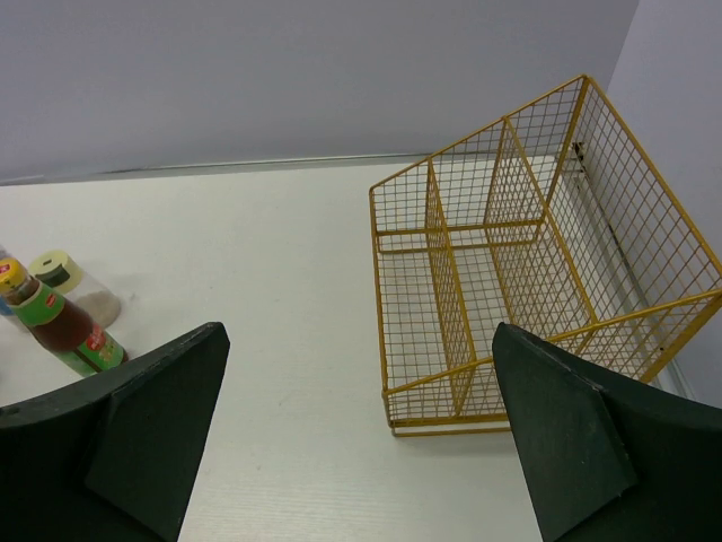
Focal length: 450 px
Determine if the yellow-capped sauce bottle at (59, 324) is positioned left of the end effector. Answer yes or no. Yes.
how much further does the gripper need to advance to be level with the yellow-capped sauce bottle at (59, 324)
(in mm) 163
